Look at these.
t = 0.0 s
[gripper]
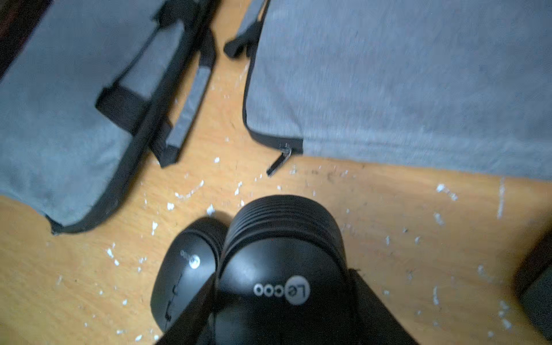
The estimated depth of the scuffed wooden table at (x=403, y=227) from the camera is 164 millimeters.
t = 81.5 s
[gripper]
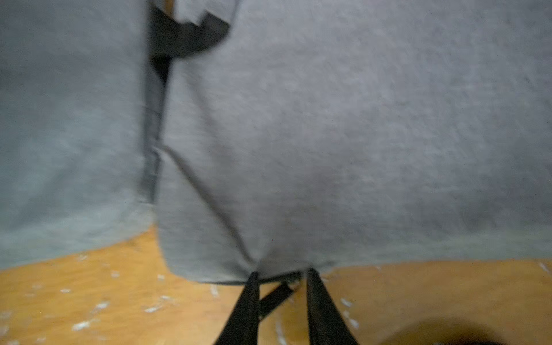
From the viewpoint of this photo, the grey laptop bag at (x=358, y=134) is 104 millimeters away.
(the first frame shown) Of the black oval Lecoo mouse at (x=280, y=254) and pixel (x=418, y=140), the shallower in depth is the black oval Lecoo mouse at (x=280, y=254).
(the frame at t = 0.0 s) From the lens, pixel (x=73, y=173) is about 214 millimeters away.
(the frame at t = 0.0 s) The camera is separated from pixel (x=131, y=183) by 234 millimeters.
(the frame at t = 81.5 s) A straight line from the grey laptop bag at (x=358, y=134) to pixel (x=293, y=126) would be 35 millimeters long.
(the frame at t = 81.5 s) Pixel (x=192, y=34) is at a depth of 118 millimeters.
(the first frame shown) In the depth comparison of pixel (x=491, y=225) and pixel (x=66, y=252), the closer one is pixel (x=491, y=225).
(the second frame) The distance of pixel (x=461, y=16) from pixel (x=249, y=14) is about 120 millimeters.
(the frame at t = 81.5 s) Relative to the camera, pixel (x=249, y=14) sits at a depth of 120 millimeters.
